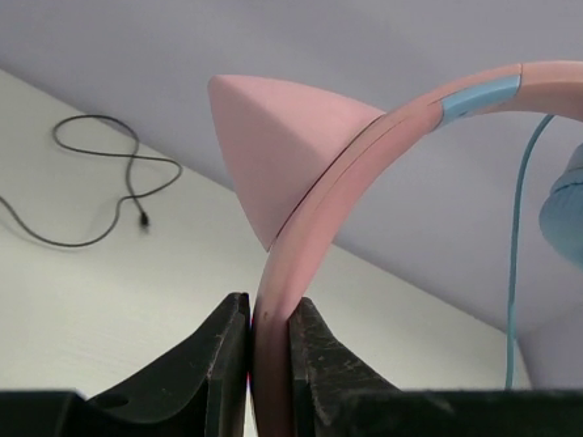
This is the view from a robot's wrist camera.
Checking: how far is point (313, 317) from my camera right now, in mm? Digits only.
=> 121
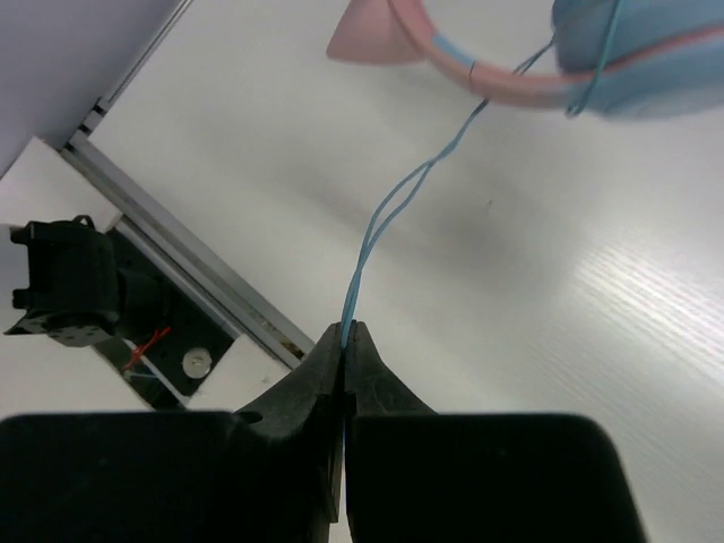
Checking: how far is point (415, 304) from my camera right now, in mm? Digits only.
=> 382
